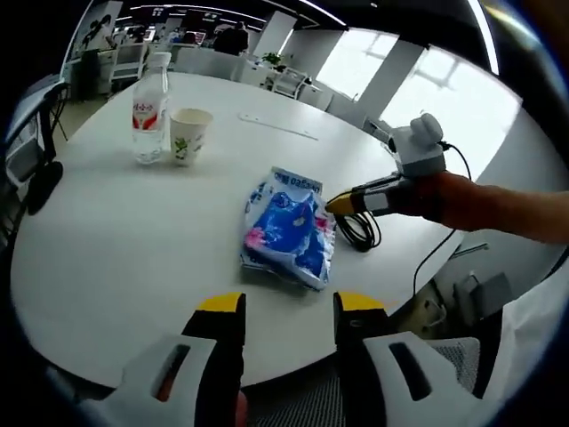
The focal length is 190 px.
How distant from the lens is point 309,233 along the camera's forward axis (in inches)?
8.95

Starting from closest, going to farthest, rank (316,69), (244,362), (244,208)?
(244,362) < (244,208) < (316,69)

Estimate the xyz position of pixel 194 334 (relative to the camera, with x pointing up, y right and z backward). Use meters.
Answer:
(-0.054, -0.042, -0.062)

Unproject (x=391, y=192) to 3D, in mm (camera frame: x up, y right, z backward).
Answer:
(24, 123, -204)

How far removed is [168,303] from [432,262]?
2.052 feet

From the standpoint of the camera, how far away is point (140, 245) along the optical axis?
157 mm

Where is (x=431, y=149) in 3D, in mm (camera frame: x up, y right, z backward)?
(74, 166, -165)

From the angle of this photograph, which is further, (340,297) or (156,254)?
(156,254)

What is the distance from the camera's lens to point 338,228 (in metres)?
0.33

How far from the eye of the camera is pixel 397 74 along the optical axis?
2.01 metres

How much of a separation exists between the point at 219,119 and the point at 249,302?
44.2 centimetres

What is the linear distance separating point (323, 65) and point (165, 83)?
4.75 metres

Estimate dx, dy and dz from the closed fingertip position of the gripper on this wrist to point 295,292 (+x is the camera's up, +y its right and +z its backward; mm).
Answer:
(-45, 9, -86)

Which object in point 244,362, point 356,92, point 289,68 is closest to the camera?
point 244,362

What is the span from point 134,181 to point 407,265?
0.55 meters

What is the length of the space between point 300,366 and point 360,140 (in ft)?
3.75

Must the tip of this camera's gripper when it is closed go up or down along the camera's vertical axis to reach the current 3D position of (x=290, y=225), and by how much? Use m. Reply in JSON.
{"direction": "up", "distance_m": 0.034}

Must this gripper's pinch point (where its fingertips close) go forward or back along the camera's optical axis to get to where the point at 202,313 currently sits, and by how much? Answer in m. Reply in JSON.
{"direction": "back", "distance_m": 0.047}

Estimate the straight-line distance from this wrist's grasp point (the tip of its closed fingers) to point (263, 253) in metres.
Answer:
0.08

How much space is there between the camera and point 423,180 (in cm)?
18.4

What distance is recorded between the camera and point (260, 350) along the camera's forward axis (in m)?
0.15

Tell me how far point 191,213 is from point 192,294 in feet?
0.35

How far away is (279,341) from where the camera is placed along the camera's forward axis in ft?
0.53

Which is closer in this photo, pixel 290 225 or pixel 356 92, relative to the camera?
pixel 290 225

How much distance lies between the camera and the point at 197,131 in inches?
9.00

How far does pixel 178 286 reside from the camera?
0.504ft

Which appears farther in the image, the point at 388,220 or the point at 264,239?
the point at 388,220
